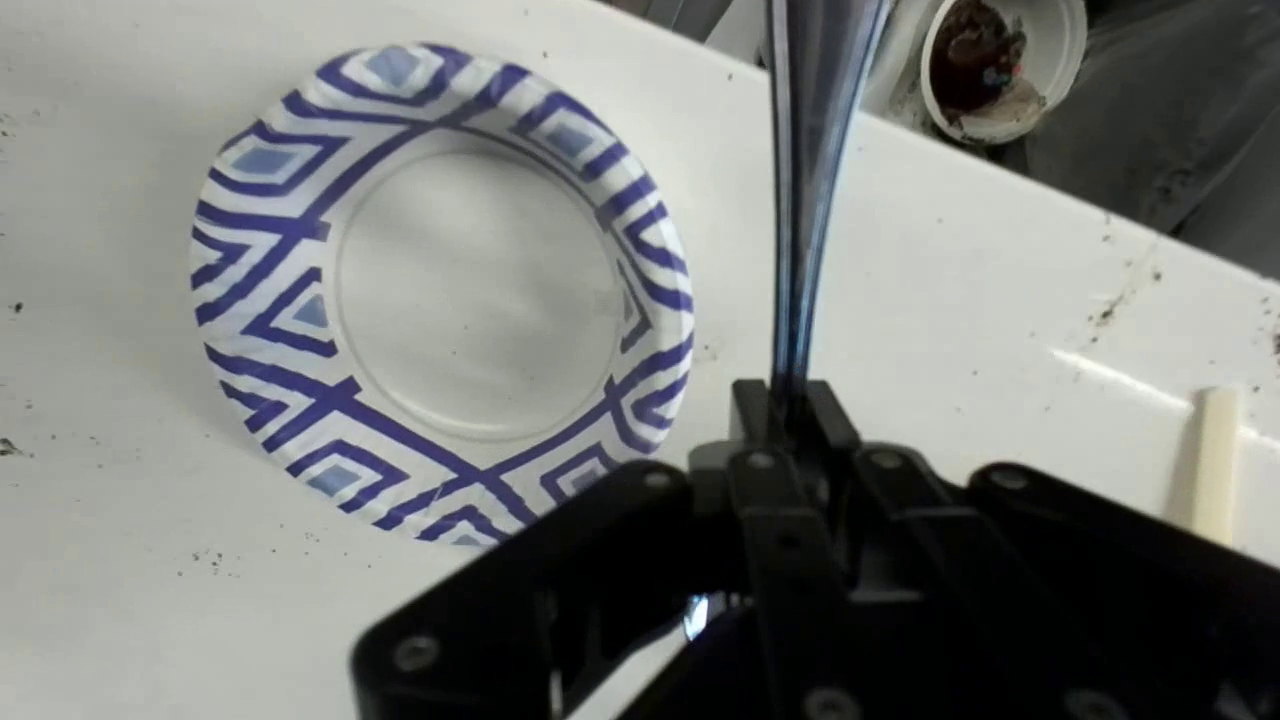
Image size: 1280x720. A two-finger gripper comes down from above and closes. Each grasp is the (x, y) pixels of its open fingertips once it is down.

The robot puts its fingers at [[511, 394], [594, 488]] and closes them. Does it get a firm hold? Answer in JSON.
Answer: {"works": true}

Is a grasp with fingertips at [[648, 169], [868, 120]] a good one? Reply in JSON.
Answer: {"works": false, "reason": "finger_hits_object"}

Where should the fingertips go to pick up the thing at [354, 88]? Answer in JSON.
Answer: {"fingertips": [[531, 243], [731, 199]]}

